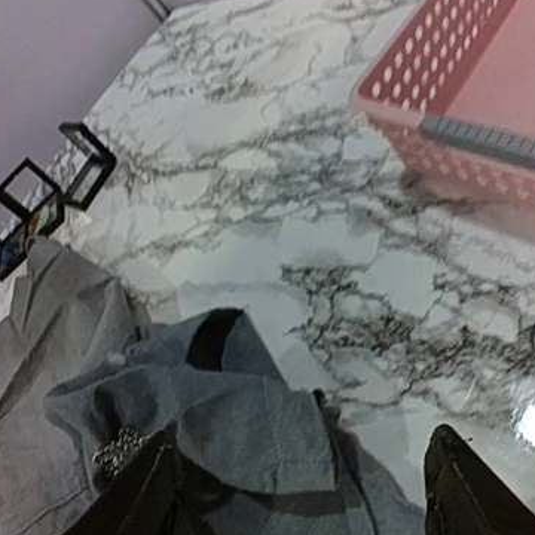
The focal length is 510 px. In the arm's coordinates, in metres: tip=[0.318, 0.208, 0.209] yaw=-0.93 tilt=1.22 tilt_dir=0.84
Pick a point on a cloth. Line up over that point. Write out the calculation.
Cloth: at (72, 317)
Spot straight below the gripper: (481, 506)
Gap right in the picture ≈ -0.283 m
Gap up in the picture ≈ 0.161 m
Picture right, in the arm's axes = (cos(yaw), sin(yaw)) = (cos(-0.93), sin(-0.93)) = (0.598, -0.802)
Picture up, in the arm's axes = (-sin(yaw), cos(yaw)) = (0.802, 0.598)
Move = gap right × picture right + gap up × picture up = -0.283 × (0.598, -0.802) + 0.161 × (0.802, 0.598) = (-0.040, 0.323) m
New position = tip + move = (0.318, 0.208) + (-0.040, 0.323) = (0.278, 0.531) m
Length of the move = √((-0.040)² + 0.323²) = 0.325 m
Lined up before the move (within 0.02 m)? 0.325 ≥ 0.02, so no
